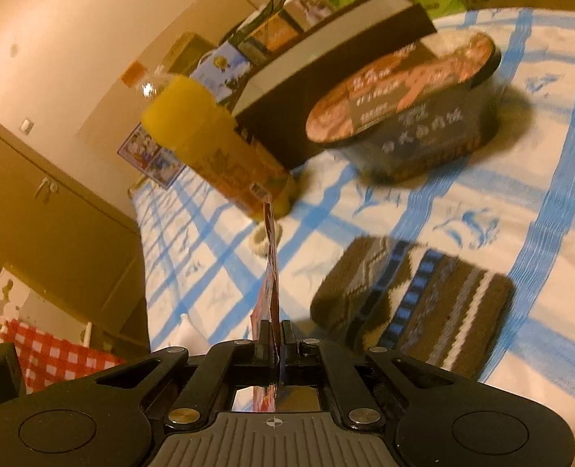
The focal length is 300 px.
Q1. how far away is the spot at (29, 272) from the spot at (363, 51)
[centimeters] A rough figure will do. Tell me briefly.
A1. Approximately 220 centimetres.

Q2. Find the depth of the spot at (122, 105). [centimeters] A rough figure will do. Answer in a sentence.
A2. I'd estimate 147 centimetres.

Q3. Tell me the distance from the viewpoint to the spot at (506, 141). [centimeters] A rough figure will do. Tell me briefly.
A3. Depth: 23 centimetres.

Q4. The spot at (404, 226): less than 20 centimetres from camera? Write 1 for yes and 0 for no.
A4. 0

Q5. Using depth, how far is the spot at (292, 199) from the spot at (506, 141) (centimeters)? A rough figure will do. Tell me briefly.
A5. ~28 centimetres

Q6. How far does the spot at (363, 51) lie from the point of view of this shot (centimeters)? A rough figure will do. Tell me briefly.
A6. Estimated at 30 centimetres.

Q7. From the camera's point of view, is the spot at (292, 199) more than 60 centimetres away? Write 1 for yes and 0 for no.
A7. 0

